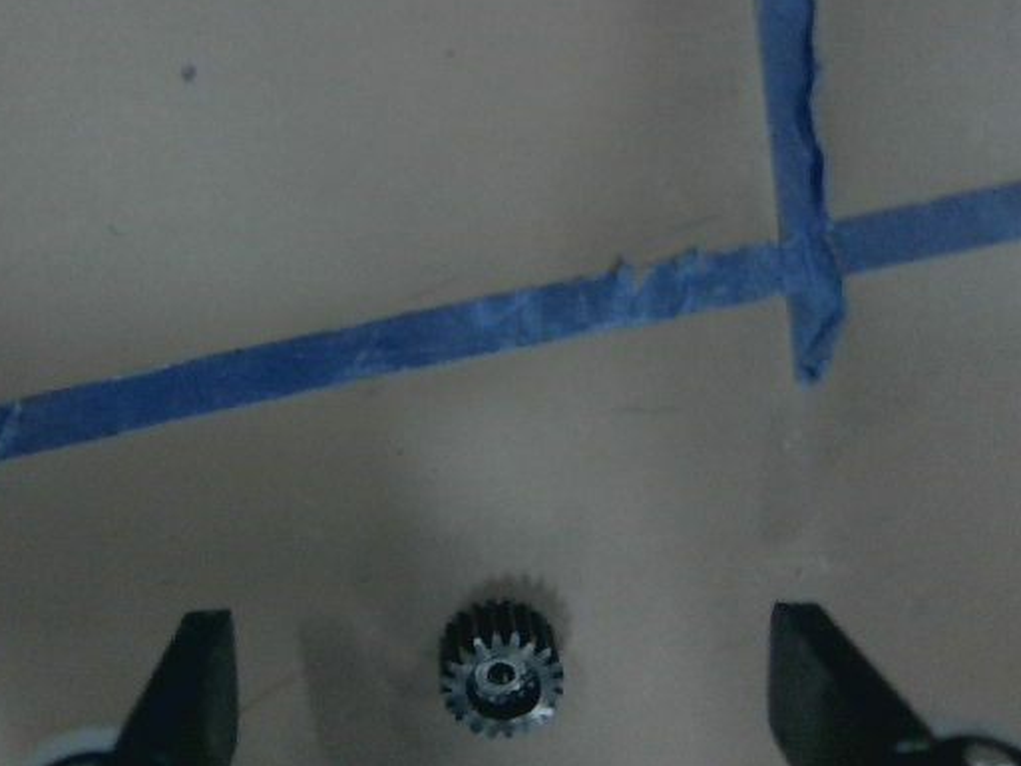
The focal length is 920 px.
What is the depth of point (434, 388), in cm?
16.0
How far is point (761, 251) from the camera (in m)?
0.155
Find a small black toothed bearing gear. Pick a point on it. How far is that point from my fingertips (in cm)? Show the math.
Where the fingertips would meet: pixel (497, 631), depth ≈ 16.0 cm
Small black toothed bearing gear: pixel (502, 669), depth ≈ 16.8 cm
Ahead = object depth - fingertip depth = 16.8 - 16.0 = 0.8 cm
Right of the fingertips ≈ 0.2 cm
Down from the fingertips ≈ 1.0 cm
Straight-line distance = √(ahead² + right² + down²) = √(0.8² + 0.2² + 1.0²) = 1.3 cm
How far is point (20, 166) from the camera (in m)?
0.148
